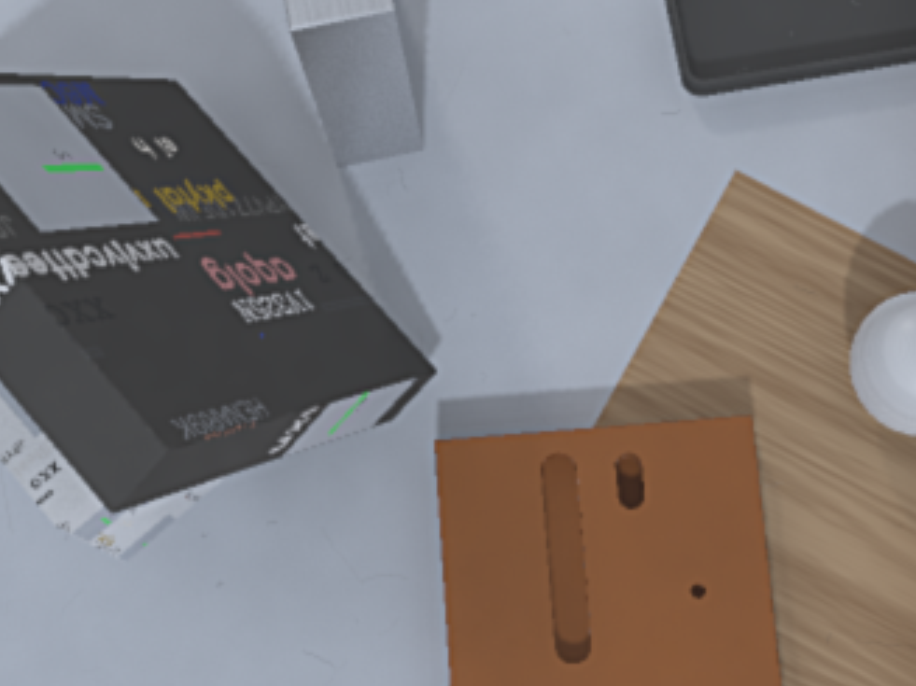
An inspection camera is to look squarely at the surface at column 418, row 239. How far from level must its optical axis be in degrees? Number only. 90
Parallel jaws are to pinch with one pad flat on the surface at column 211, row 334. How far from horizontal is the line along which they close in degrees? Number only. 30
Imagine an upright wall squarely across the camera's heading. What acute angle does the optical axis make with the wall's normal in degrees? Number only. 76
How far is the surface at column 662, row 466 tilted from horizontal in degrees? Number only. 0
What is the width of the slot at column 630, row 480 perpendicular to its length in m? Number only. 0.008
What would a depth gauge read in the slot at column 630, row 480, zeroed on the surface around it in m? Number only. 0.011
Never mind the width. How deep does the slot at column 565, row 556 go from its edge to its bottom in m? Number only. 0.006
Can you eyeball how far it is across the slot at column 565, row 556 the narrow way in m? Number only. 0.011
